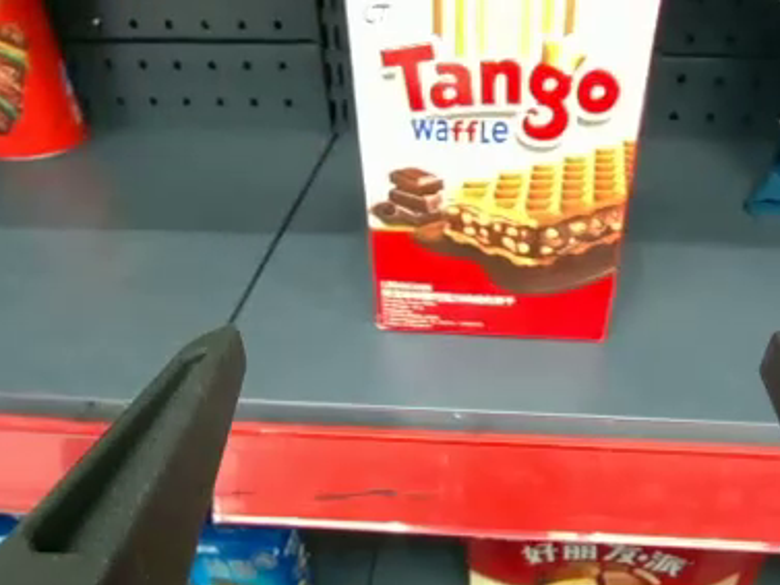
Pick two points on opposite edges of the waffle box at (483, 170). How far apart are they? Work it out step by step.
Actual size ≈ 10.7 cm
Edge pixels: (363, 170), (634, 170)
Size in the image = 634 − 363 = 271 px
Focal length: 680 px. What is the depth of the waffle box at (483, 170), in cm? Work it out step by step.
Distance from the camera = focal length × actual size / size in the image = 680 × 10.7 / 271 = 26.8 cm
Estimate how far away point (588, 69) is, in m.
0.24
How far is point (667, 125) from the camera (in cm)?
49.7
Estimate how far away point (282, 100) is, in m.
0.49
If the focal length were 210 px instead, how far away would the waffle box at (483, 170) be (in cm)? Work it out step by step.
Distance from the camera = focal length × actual size / size in the image = 210 × 10.7 / 271 = 8.3 cm
